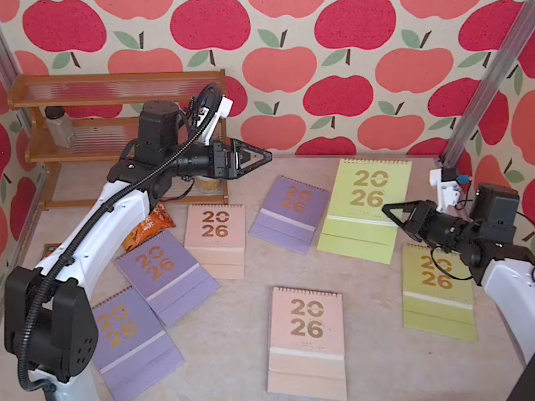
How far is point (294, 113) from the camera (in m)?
1.150
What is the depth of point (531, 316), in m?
0.497
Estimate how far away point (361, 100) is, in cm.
113.6
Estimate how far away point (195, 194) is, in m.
1.149
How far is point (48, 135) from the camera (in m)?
1.036
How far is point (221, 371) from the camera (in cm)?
85.3
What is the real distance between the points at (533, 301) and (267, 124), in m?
0.793
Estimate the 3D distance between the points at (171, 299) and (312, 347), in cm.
32.1
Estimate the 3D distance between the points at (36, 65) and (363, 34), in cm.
80.2
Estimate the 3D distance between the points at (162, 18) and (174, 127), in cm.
42.8
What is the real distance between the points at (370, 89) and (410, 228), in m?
0.491
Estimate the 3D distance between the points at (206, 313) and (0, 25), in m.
0.805
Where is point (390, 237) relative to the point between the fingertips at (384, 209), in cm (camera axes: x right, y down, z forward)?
0.0, 5.3, -2.7
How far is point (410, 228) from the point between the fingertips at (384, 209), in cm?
9.7
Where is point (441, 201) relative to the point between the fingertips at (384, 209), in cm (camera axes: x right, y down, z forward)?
7.2, -1.8, -8.1
